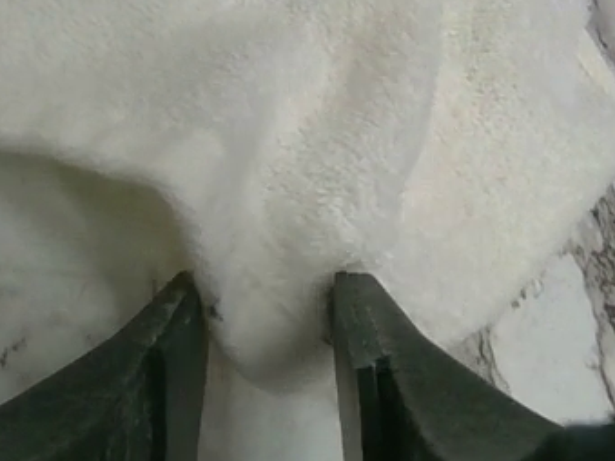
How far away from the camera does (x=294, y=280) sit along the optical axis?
149 mm

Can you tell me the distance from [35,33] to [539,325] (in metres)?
0.146

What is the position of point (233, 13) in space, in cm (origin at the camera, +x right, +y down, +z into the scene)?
(-1.6, -4.6, 16.4)

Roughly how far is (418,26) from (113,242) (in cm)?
8.0

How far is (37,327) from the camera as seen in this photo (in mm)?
144

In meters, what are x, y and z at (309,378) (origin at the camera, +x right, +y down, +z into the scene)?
(0.000, 0.031, 0.167)

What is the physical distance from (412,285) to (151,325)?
73mm

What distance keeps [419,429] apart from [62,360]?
3.56 inches

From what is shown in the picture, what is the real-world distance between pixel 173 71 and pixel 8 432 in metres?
0.092

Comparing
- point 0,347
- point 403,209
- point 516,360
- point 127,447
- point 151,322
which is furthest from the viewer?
point 516,360

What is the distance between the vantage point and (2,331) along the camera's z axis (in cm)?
14.1

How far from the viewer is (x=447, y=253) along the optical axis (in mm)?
177

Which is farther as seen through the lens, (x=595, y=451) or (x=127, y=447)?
(x=127, y=447)

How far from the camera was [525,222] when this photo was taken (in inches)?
7.48

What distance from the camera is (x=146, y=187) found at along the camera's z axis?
158 millimetres

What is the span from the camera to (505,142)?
189mm

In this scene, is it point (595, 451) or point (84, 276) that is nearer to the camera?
point (595, 451)

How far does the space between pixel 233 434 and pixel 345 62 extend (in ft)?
0.263

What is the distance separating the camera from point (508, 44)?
0.193 meters

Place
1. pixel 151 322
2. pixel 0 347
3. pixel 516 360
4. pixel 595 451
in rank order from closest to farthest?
pixel 595 451 → pixel 151 322 → pixel 0 347 → pixel 516 360

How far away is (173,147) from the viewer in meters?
0.144

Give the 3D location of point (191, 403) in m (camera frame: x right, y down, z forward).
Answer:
(-0.018, 0.026, 0.122)

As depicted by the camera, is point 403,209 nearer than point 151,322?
No
